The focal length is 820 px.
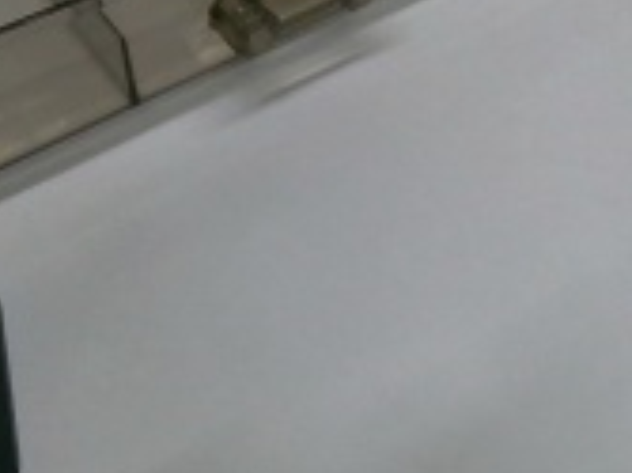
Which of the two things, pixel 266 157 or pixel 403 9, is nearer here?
pixel 266 157

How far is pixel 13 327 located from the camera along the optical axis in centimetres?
14.5

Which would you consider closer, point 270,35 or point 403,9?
point 270,35

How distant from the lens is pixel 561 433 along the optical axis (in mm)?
134

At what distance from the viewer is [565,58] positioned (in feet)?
0.610

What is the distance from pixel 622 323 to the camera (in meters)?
0.147

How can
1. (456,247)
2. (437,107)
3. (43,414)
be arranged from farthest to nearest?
(437,107) > (456,247) > (43,414)

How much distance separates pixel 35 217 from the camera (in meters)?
0.158

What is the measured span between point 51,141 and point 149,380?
5.8cm

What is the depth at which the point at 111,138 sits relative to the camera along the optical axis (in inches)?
6.70

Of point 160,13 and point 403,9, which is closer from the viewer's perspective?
point 160,13

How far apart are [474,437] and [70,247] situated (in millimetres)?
81

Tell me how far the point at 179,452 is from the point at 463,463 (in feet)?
0.150

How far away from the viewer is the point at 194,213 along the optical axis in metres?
0.160

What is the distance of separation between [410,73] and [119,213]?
0.071 m

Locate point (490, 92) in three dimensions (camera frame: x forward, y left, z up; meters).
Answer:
(0.180, -0.037, 0.031)

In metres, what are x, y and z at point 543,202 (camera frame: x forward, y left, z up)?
(0.162, -0.044, 0.006)

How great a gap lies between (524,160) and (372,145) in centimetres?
3.1

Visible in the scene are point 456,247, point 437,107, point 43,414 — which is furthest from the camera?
point 437,107

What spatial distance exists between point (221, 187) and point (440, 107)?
50 mm

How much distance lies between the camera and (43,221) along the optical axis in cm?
15.8

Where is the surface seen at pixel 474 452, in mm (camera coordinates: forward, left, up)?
(132, -26, -35)

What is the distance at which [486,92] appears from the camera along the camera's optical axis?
0.180 metres
